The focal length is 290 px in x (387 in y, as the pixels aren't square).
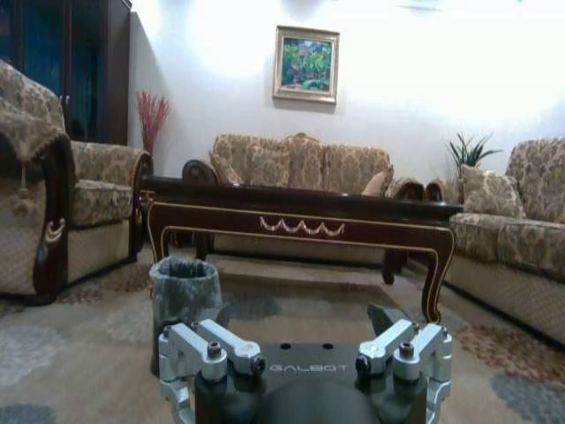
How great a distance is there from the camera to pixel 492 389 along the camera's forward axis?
40.52 inches

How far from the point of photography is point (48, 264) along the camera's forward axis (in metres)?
1.365

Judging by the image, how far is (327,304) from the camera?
1.717 meters

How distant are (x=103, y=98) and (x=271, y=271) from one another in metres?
2.442

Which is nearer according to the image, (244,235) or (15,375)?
(15,375)

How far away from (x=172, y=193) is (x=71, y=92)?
8.631 feet

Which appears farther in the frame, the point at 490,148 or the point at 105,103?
the point at 490,148

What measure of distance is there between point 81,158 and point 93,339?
4.460 ft

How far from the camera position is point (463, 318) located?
1655 millimetres

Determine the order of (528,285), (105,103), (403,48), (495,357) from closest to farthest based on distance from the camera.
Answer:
(495,357), (528,285), (105,103), (403,48)

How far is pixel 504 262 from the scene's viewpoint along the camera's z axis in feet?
5.448

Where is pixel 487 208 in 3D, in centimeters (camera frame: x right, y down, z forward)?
(148.8, -4.7, 210.3)

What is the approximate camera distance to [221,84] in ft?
11.466

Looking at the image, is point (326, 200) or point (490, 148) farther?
point (490, 148)

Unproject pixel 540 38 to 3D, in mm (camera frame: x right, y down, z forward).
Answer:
(2932, -1537, 3301)

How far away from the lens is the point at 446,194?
230.8 centimetres

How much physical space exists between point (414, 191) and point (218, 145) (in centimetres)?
207.4

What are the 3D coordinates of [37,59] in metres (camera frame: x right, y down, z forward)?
(-2.750, -1.299, 3.148)

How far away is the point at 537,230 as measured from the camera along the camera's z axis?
1.429m

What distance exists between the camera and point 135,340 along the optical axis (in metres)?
1.156

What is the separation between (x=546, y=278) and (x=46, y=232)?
2.437 m

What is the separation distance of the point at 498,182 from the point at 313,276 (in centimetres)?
150.2

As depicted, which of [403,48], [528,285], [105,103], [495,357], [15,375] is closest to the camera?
[15,375]
